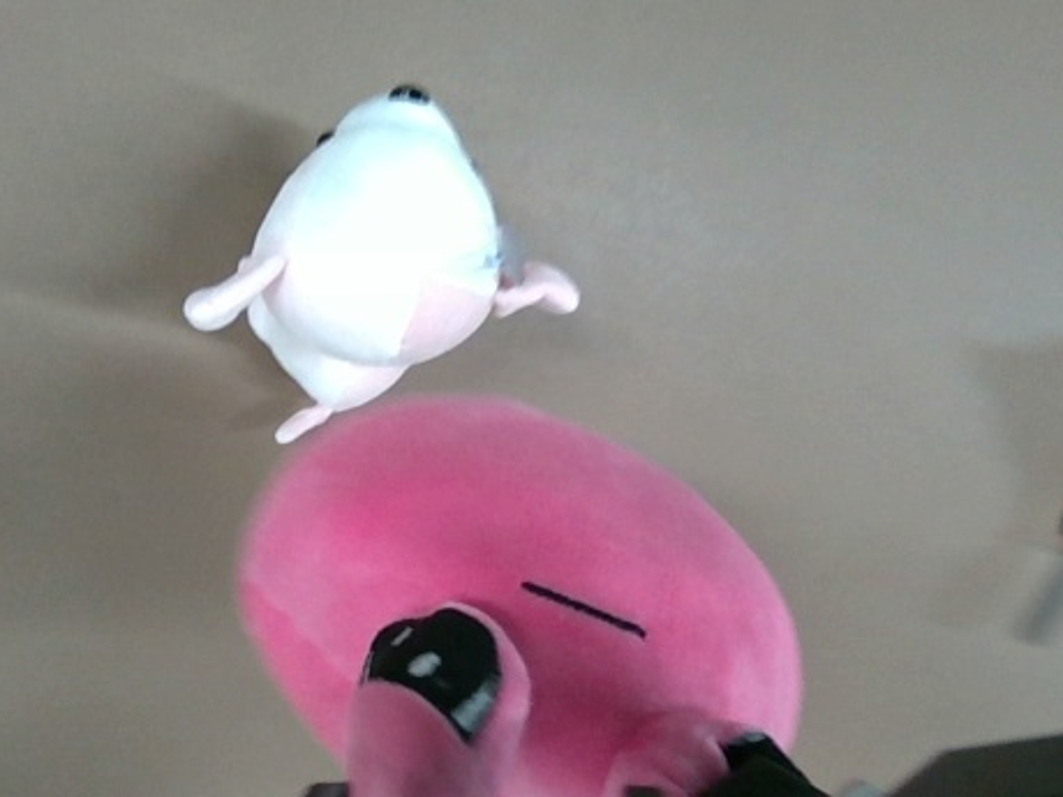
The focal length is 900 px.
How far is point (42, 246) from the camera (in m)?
0.446
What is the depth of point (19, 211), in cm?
43.8
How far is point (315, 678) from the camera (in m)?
0.265
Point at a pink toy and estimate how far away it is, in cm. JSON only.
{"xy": [428, 523], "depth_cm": 24.4}
